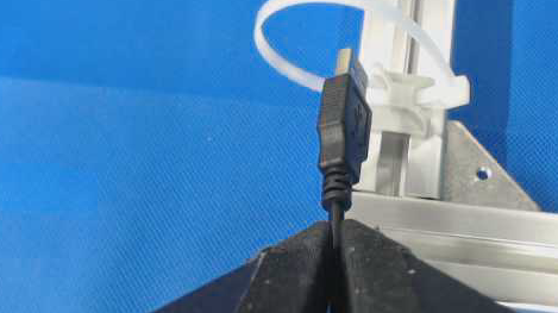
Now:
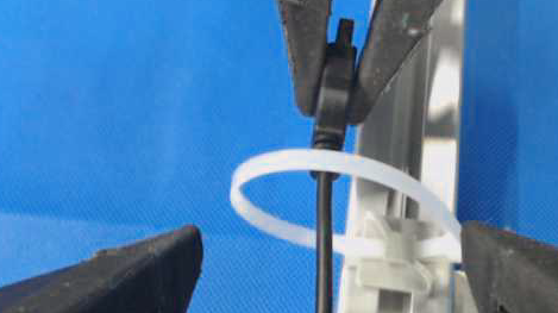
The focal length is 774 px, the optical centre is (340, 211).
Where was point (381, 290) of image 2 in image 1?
[384, 132]
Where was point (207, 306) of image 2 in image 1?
[233, 160]
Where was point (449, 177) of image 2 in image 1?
[445, 42]
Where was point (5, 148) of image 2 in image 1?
[55, 29]
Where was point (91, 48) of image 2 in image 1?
out of view
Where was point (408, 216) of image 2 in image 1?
[409, 73]
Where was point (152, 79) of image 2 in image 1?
out of view
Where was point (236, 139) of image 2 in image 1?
hidden
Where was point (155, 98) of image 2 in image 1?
out of view
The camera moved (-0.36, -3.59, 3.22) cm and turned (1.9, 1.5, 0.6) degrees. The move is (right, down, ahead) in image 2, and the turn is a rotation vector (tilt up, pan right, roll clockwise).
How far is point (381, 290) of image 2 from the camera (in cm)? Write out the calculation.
Match in image 1: (384, 132)
Lens distortion: small
Corrected for the turn = (384, 132) rotated by (-1.9, -1.5, -0.6) degrees = (363, 158)
Shift in y = 158 - 290 = -132 px
Pixels from centre = 158 - 211 = -53 px
Depth = (focal length * move down - pixels from centre * move ahead) / shift = (774 * (-3.59) - (-53) * 3.22) / (-132) = (-2778.66 - (-170.66)) / (-132) = -2608 / (-132) = 19.8 cm
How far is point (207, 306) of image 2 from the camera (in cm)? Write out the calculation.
Match in image 1: (233, 160)
Lens distortion: small
Corrected for the turn = (233, 160) rotated by (-1.9, -1.5, -0.6) degrees = (212, 187)
Shift in y = 187 - 306 = -119 px
Pixels from centre = 187 - 211 = -24 px
Depth = (focal length * move down - pixels from centre * move ahead) / shift = (774 * (-3.59) - (-24) * 3.22) / (-119) = (-2778.66 - (-77.28)) / (-119) = -2701.38 / (-119) = 22.7 cm
